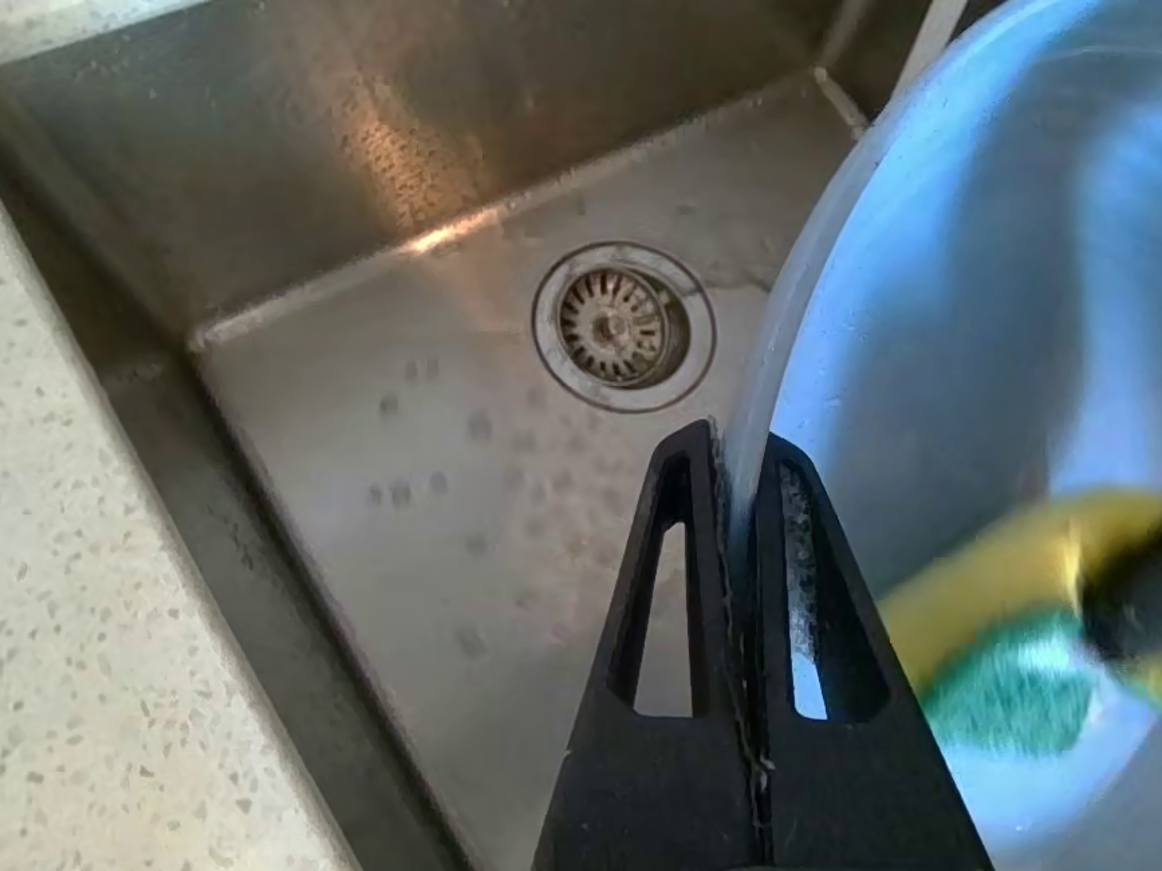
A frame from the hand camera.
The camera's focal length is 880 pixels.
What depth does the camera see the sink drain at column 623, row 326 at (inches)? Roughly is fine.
21 in.

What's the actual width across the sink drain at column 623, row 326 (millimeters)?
113 mm.

